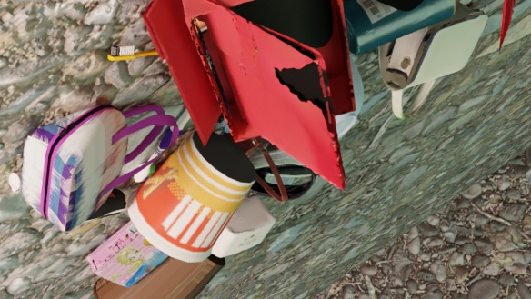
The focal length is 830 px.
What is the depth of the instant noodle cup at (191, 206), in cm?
102.0
